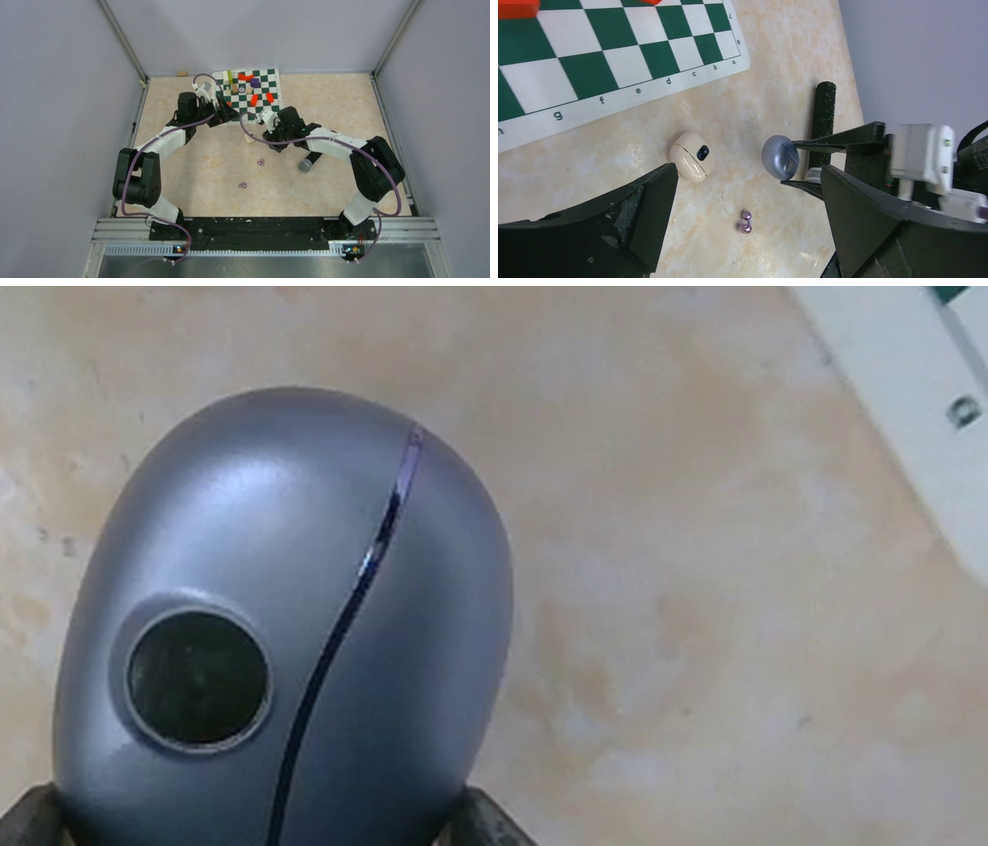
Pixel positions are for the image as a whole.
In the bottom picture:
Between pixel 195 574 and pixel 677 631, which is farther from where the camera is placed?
pixel 677 631

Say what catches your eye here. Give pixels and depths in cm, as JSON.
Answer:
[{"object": "grey-purple charging case", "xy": [280, 698], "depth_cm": 12.0}]

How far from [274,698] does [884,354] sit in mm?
154

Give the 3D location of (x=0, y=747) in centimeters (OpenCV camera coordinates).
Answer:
(-8.4, 3.1, 19.3)

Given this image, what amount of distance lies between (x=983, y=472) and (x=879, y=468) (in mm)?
20

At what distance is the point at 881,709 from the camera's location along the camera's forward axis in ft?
0.778

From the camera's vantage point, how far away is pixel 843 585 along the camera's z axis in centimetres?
23.4

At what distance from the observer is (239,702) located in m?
0.120

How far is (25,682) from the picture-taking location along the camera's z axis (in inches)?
7.63

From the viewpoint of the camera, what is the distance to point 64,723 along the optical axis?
0.126m

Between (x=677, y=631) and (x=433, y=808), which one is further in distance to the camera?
(x=677, y=631)

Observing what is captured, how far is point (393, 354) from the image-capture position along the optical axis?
0.209 meters

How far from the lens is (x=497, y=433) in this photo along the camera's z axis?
0.705ft

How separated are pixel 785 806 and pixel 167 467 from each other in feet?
0.492

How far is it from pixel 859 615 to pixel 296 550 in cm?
14.4

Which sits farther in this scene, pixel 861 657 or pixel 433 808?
pixel 861 657

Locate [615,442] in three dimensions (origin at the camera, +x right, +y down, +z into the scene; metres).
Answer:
(0.021, -0.022, 0.221)

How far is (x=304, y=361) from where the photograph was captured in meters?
0.205
